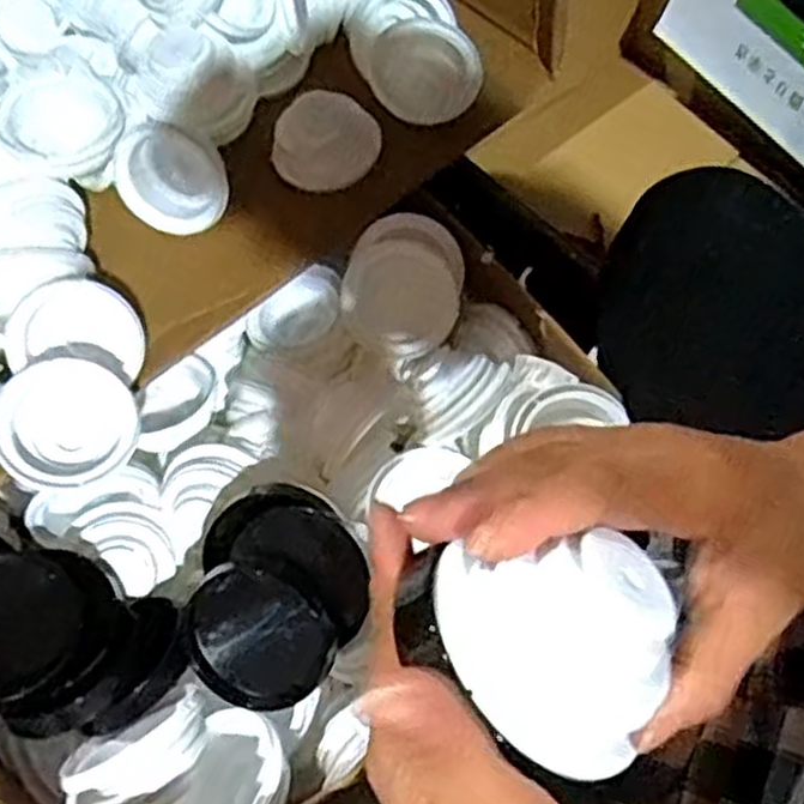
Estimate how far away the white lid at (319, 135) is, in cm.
68.6
